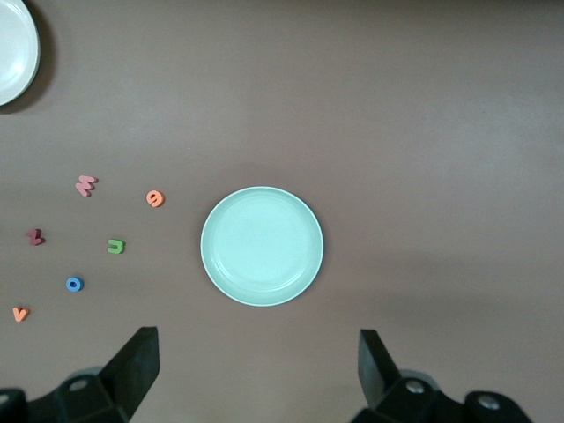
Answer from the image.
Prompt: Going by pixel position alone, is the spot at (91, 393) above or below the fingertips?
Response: Below.

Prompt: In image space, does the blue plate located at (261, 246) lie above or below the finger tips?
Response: Above.

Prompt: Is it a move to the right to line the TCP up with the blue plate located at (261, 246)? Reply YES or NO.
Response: NO.

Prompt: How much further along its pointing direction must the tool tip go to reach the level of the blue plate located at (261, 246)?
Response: 40.3 cm.

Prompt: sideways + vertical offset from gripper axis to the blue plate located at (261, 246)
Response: Left 2.4 cm / down 4.3 cm.

